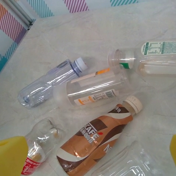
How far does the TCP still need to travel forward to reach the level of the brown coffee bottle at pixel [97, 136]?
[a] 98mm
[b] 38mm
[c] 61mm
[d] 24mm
a
